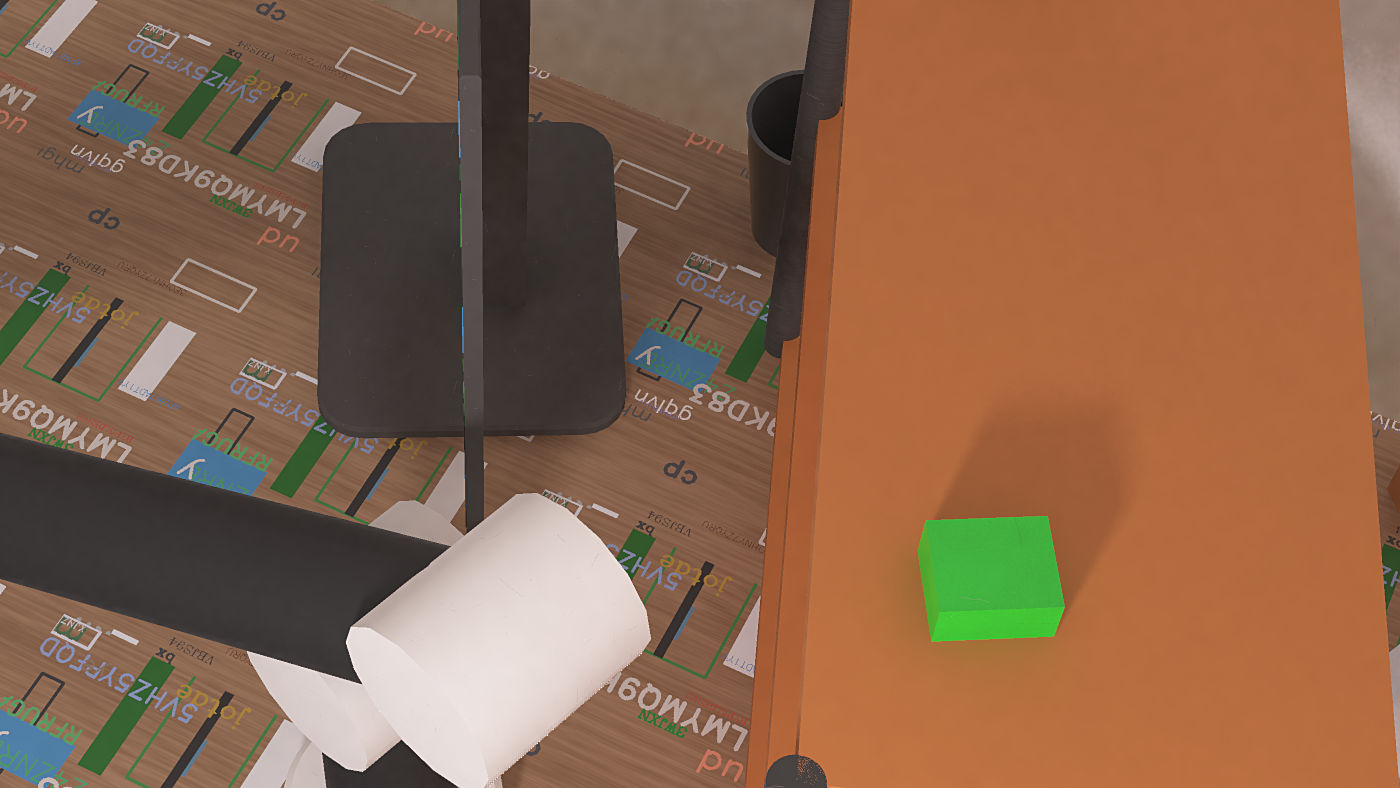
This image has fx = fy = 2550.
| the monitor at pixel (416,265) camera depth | 1.45 m |
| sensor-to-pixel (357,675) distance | 1.02 m |
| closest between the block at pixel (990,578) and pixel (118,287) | the block at pixel (990,578) |
